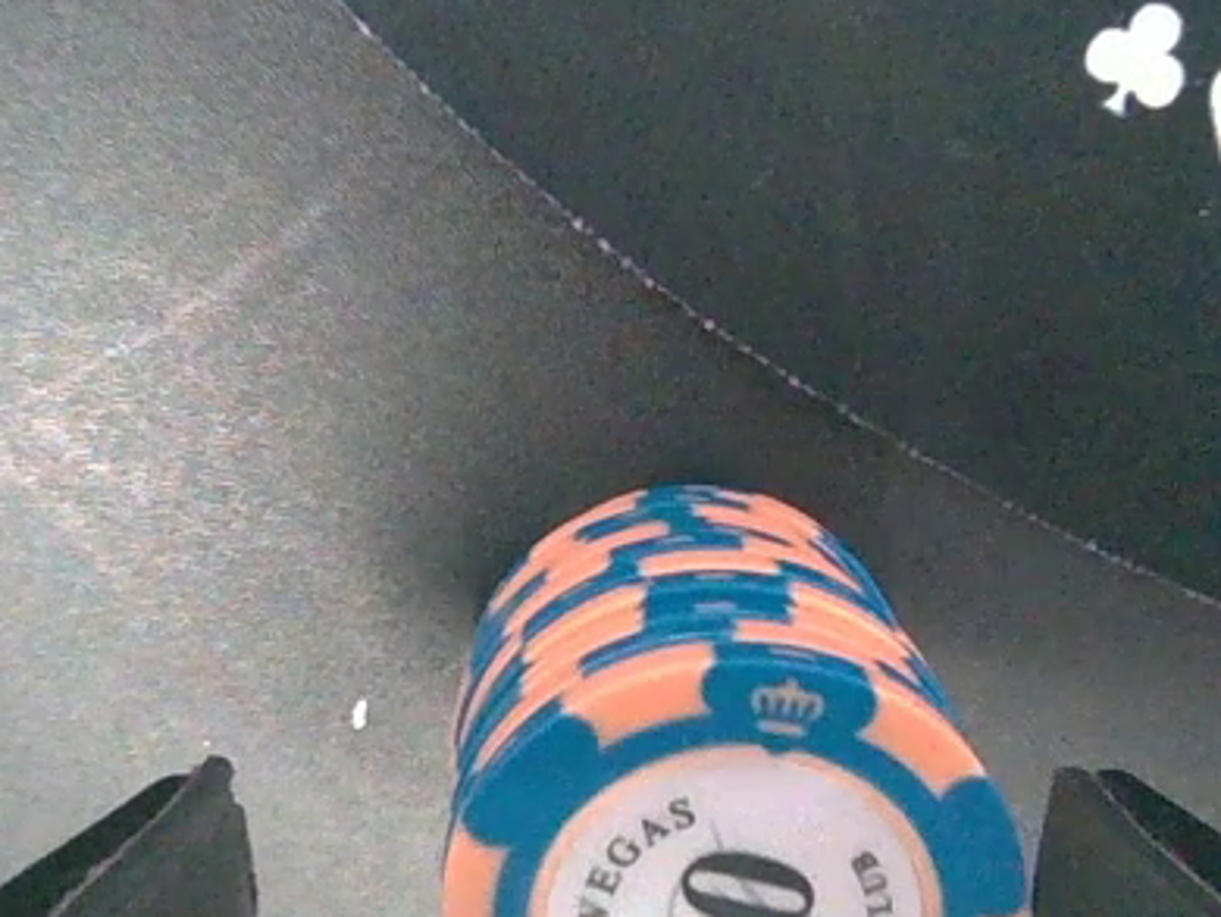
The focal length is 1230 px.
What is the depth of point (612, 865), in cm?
8.1
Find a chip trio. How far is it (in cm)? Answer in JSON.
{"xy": [737, 874], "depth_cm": 8.0}
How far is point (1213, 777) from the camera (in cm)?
12.3
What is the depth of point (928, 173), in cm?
10.8
